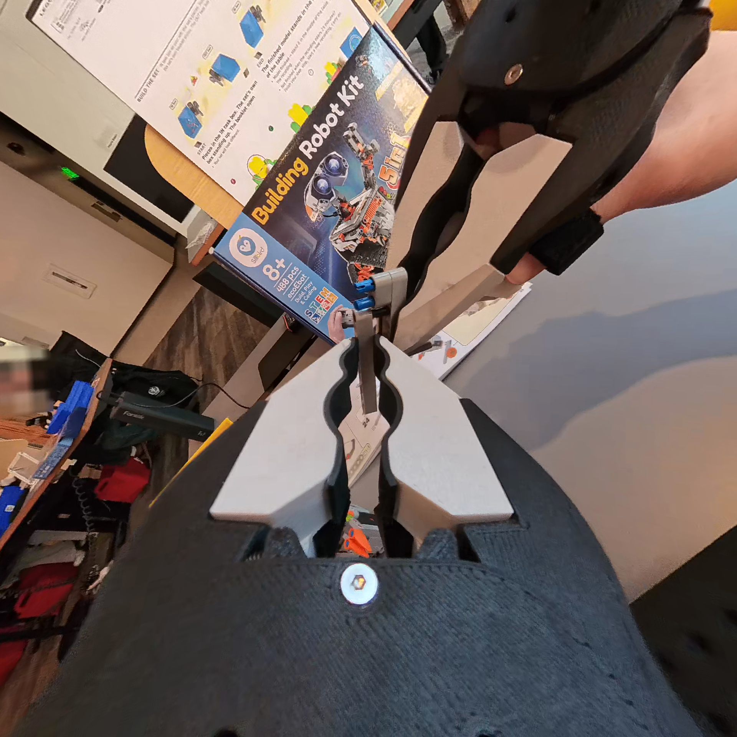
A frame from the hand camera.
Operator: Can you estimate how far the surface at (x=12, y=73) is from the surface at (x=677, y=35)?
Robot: 4915 millimeters
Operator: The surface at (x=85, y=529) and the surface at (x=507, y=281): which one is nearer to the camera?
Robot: the surface at (x=507, y=281)
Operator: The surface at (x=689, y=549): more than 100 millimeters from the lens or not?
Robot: yes
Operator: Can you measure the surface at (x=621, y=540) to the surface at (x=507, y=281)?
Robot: 211 millimeters
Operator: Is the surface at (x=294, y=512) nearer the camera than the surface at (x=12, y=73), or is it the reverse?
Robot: the surface at (x=294, y=512)
